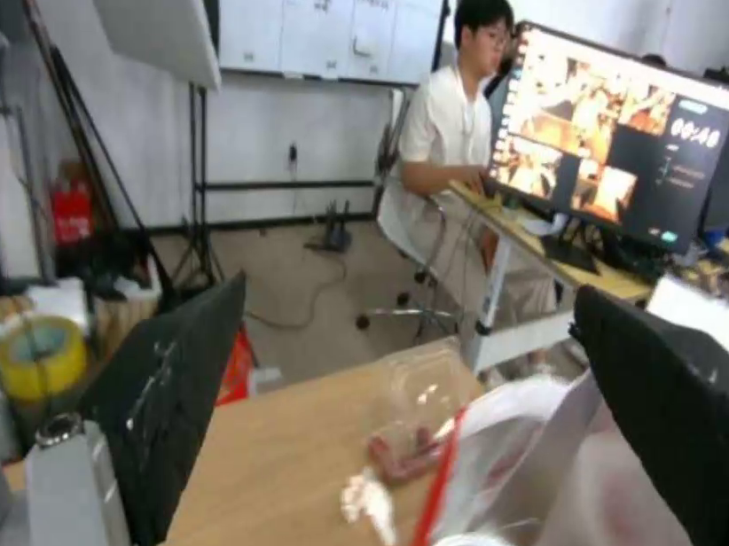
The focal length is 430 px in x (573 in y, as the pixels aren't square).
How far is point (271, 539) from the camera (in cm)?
50.7
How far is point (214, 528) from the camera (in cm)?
50.0
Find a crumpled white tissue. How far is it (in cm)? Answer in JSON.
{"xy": [368, 502], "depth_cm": 55.8}
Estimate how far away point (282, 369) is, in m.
2.025
